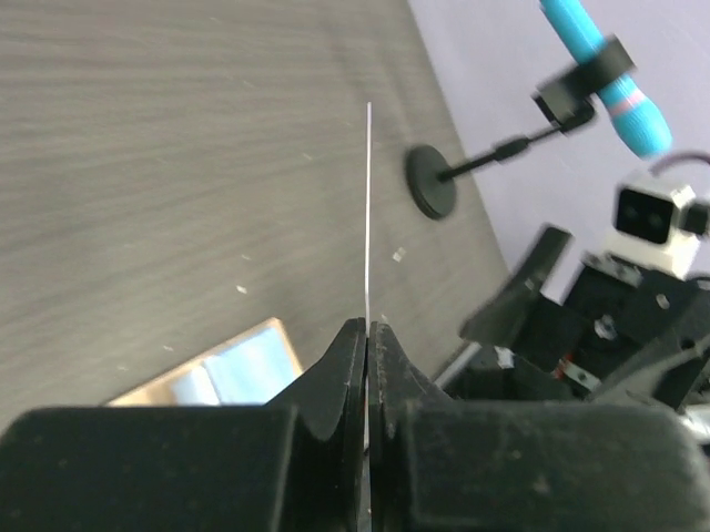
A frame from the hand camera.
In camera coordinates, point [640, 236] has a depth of 33.3 centimetres.
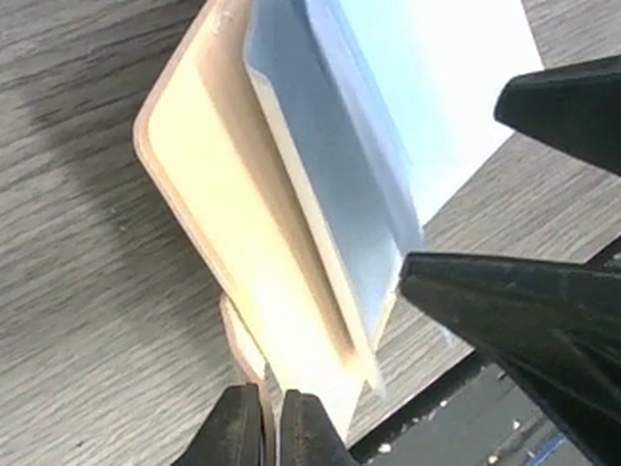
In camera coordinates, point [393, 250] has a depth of 23.3 centimetres.
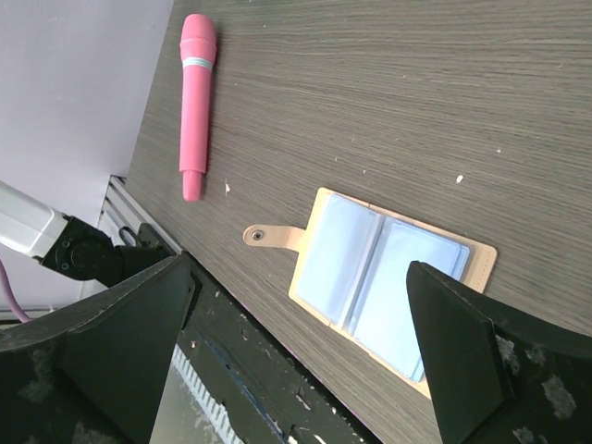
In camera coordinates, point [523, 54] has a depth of 24.1 centimetres.
